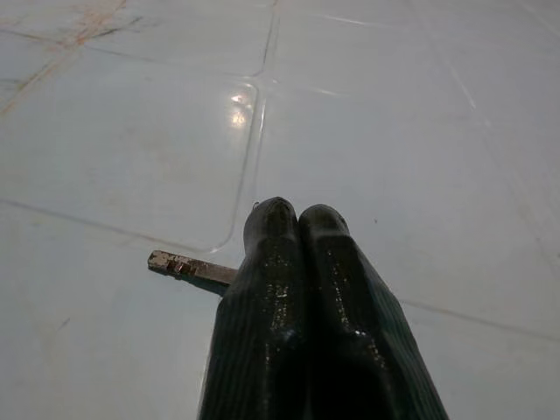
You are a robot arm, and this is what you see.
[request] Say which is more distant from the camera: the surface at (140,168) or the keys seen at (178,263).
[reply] That would be the surface at (140,168).
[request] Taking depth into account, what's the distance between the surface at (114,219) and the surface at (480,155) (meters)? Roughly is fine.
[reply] That's roughly 0.16 m.
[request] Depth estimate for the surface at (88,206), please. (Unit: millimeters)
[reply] Close to 121 mm.
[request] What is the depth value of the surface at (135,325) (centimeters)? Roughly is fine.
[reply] The surface at (135,325) sits about 10 cm away.
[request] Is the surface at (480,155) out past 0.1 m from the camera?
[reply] yes
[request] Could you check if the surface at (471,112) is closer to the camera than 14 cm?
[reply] no
